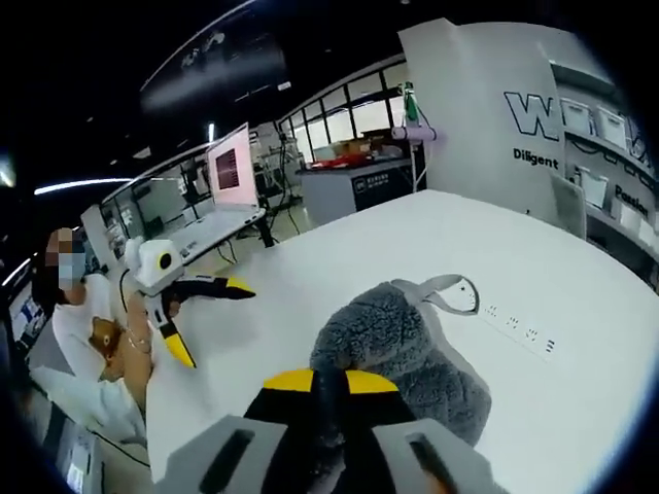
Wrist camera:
Could you tell me how far apart the point at x=274, y=430 and the point at x=505, y=331 really are? (in centimeters) No need to be exact. Leave out the unit. 23
Give the depth of the point at x=505, y=331 relative to the camera. (in centimeters) No need to be exact. Leave out the unit. 17
What's the as-the-crow-flies distance from the point at x=376, y=89 to the point at x=402, y=422? (in centimeters) No need to be exact. Leave out the unit. 380
Work out how far the point at x=350, y=105 is from the point at x=338, y=147. (in centimeters) No need to be exact. Leave out the unit. 191
